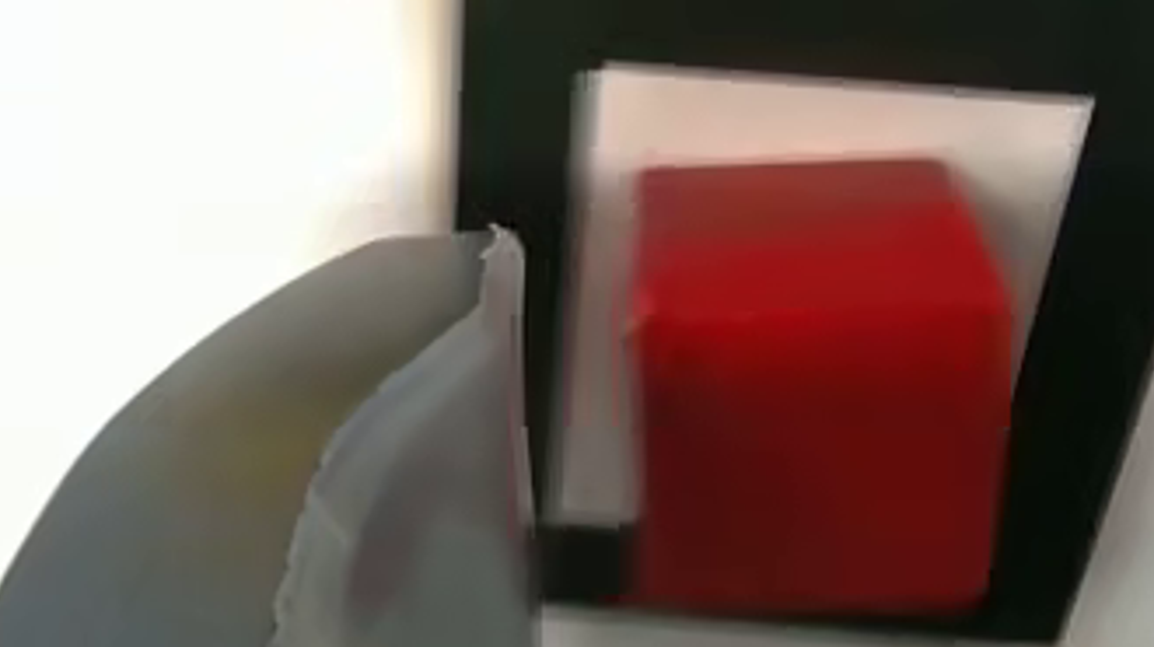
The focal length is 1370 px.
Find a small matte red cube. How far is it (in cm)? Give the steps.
Position in the image: (823, 309)
Edges: (638, 390), (1009, 385)
Apparent span = sqrt((1009 - 638)^2 + (390 - 385)^2) = 371 px
True span: about 3.9 cm
Distance = focal length * true span / apparent span = 1370 * 3.9 / 371 = 14.4 cm
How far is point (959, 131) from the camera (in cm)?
17.1
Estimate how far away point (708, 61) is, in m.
0.169
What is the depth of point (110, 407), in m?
0.203
